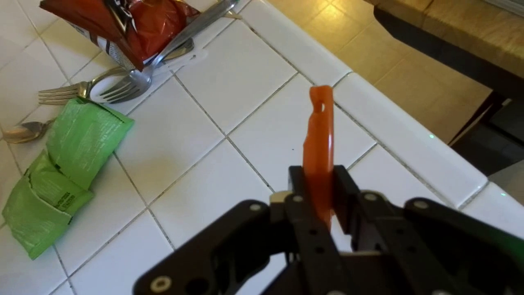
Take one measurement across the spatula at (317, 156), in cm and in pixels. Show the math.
Actual size ≈ 1.6 cm
Endpoints: (303, 156), (333, 156)
Size in pixels = 333 - 303 = 30 px
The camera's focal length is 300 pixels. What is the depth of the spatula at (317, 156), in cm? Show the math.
Distance from the camera = focal length · actual size / size in pixels = 300 · 1.6 / 30 = 16.0 cm
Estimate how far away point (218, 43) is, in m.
0.368
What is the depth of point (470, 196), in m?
0.251
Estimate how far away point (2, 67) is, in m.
0.459
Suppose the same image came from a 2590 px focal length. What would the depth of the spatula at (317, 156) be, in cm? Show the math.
Distance from the camera = focal length · actual size / size in pixels = 2590 · 1.6 / 30 = 138.1 cm
